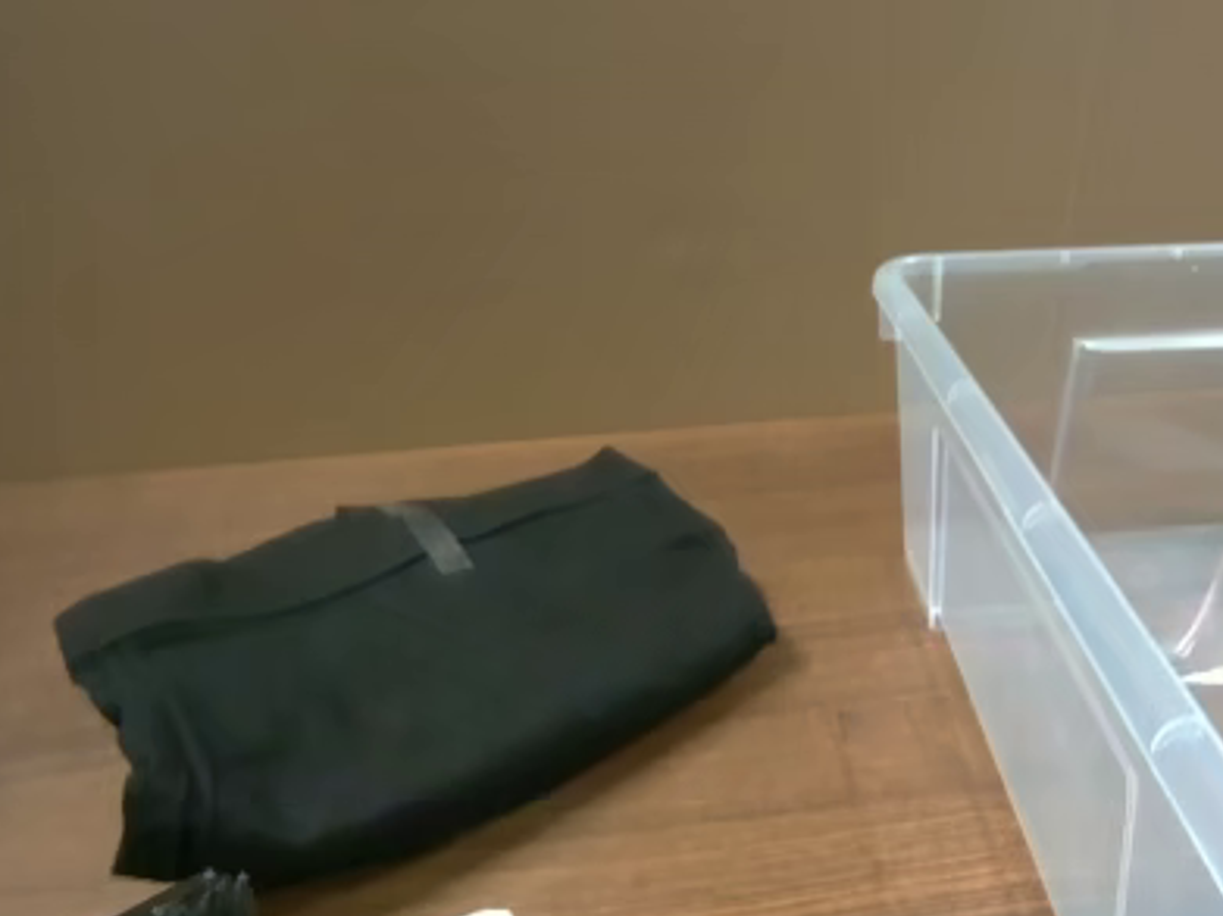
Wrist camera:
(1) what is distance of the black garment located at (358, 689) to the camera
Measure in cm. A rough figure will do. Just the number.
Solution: 34
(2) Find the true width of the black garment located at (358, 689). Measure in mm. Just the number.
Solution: 222
